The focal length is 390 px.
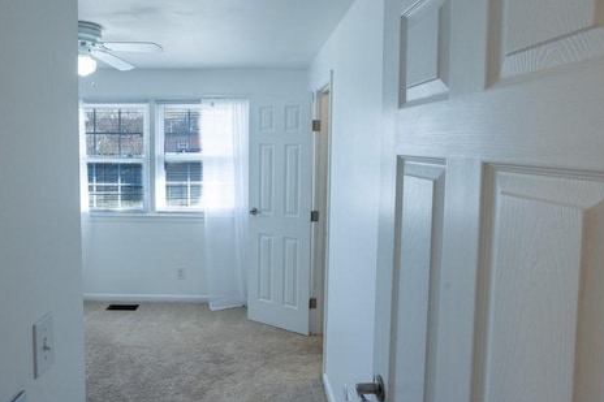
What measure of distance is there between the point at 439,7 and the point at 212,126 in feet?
10.9

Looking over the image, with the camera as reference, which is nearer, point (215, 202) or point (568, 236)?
point (568, 236)

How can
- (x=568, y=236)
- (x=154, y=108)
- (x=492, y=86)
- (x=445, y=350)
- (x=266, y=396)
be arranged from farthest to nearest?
(x=154, y=108), (x=266, y=396), (x=445, y=350), (x=492, y=86), (x=568, y=236)

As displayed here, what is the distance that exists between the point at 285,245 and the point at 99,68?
8.26 ft

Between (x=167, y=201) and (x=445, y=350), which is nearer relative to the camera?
(x=445, y=350)

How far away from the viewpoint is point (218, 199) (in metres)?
3.94

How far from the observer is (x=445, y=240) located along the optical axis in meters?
0.74

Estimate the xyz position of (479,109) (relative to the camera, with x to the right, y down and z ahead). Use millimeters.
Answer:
(275, -144, 637)

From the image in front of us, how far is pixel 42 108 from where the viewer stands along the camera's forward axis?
810 mm

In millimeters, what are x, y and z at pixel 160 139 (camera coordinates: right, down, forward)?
(-1463, -633, 3916)

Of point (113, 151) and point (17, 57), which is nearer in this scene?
point (17, 57)

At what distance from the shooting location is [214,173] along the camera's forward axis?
12.8 feet

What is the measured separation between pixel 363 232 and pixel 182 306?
111 inches

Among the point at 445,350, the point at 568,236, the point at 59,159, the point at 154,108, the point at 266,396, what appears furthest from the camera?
the point at 154,108

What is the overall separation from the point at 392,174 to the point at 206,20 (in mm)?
1721

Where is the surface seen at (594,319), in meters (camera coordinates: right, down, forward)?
(0.31, 0.12, 0.47)

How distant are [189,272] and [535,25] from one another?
13.0ft

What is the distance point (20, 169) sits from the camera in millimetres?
743

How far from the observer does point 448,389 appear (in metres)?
0.74

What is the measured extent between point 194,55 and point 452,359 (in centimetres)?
304

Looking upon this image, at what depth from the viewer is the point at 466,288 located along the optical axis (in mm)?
685

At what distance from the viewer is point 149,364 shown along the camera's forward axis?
2.94 metres

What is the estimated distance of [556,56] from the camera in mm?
499
